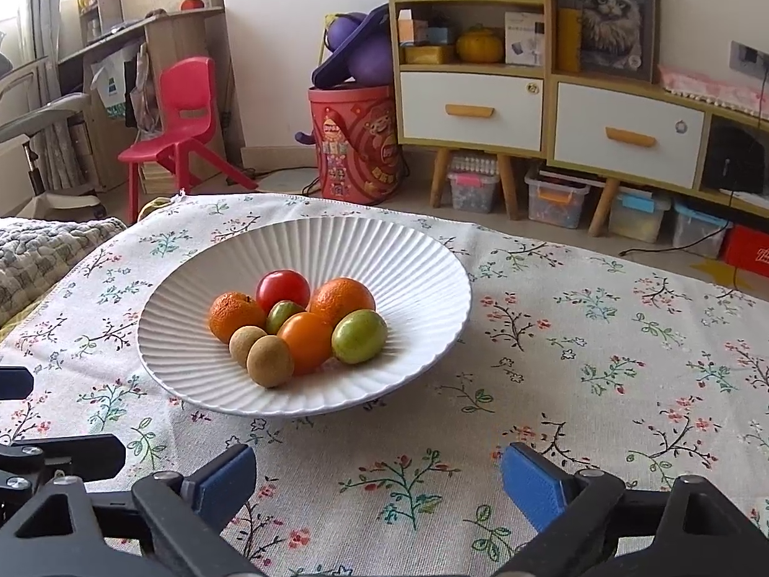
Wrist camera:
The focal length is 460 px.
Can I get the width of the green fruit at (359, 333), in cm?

My estimate is 3.2 centimeters.

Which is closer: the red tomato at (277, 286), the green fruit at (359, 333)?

The green fruit, it seems.

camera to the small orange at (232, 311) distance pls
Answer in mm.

About 267 millimeters.

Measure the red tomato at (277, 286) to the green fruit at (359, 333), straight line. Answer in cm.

Just about 8.4 centimeters.

